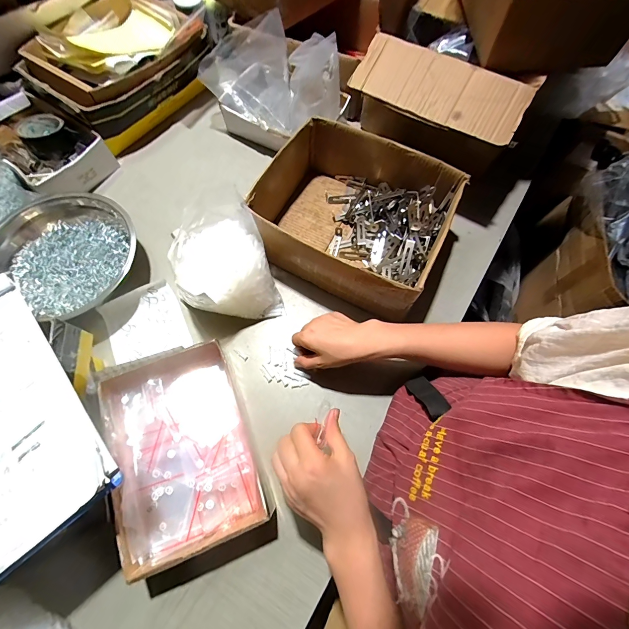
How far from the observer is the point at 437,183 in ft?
1.854

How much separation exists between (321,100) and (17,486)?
2.448 ft

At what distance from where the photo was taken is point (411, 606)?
0.255 metres

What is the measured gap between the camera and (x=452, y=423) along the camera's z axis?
0.292 meters

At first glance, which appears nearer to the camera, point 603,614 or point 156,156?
point 603,614

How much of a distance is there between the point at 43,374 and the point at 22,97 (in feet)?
2.225

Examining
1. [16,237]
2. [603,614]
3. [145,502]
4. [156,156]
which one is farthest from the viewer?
[156,156]

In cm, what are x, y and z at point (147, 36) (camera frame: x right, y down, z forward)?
(-39.5, -65.7, 73.2)

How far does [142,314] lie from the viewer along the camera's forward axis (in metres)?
0.549

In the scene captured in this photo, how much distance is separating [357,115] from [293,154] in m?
0.263

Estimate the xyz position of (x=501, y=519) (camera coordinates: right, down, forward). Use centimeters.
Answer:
(12.7, 13.9, 21.0)

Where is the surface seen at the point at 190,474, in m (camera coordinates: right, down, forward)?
(-0.165, 0.213, 0.412)

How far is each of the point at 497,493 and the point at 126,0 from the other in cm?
110.2

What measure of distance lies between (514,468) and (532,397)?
0.193ft

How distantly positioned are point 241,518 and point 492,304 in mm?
891

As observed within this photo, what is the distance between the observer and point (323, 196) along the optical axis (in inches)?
25.36

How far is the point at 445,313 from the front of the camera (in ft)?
1.836

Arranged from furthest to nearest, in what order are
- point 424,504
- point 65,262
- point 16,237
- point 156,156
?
point 156,156
point 65,262
point 16,237
point 424,504

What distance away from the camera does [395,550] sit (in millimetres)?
290

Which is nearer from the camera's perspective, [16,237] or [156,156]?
[16,237]

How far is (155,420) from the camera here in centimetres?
44.6

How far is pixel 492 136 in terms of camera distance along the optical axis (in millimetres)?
507

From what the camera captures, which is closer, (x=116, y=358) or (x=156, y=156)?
(x=116, y=358)
